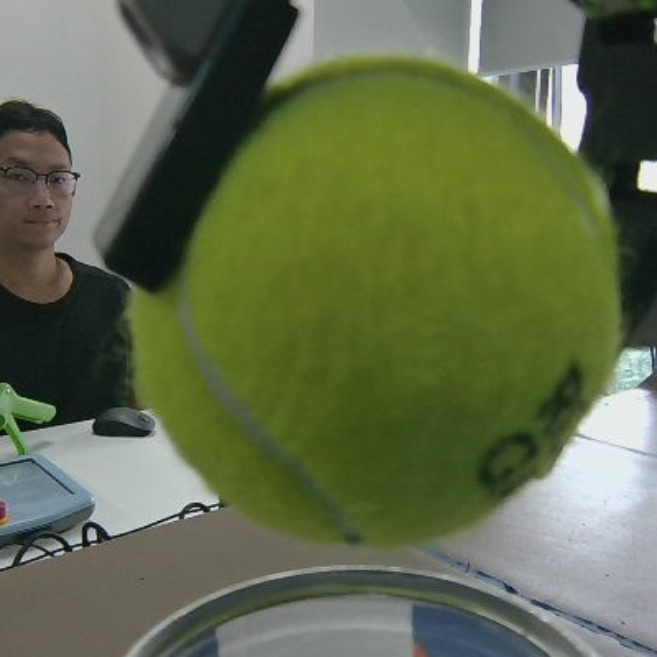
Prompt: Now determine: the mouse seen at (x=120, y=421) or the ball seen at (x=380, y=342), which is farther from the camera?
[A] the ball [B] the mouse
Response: B

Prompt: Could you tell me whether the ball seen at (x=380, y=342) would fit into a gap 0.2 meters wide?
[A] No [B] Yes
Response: B

